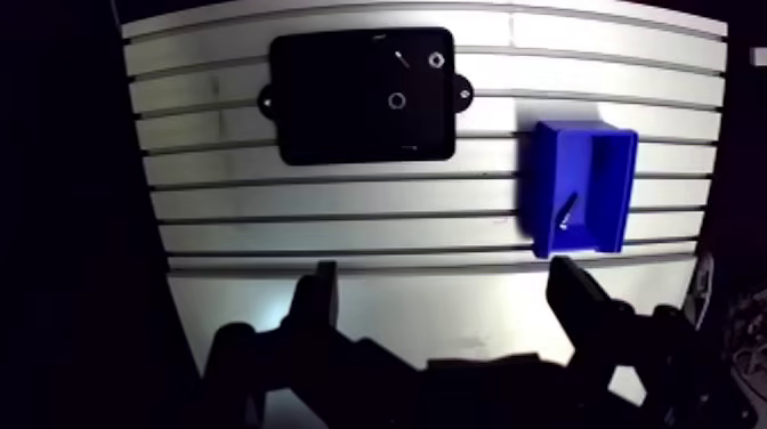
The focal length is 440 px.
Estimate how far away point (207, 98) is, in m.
0.487
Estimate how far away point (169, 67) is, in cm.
47.2
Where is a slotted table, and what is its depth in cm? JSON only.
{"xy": [342, 200], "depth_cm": 53.2}
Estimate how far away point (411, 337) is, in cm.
60.2
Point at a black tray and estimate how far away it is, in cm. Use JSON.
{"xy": [331, 102], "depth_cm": 48.0}
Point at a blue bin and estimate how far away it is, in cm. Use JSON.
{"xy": [594, 171], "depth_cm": 49.5}
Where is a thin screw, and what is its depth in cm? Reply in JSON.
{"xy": [402, 54], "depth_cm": 45.4}
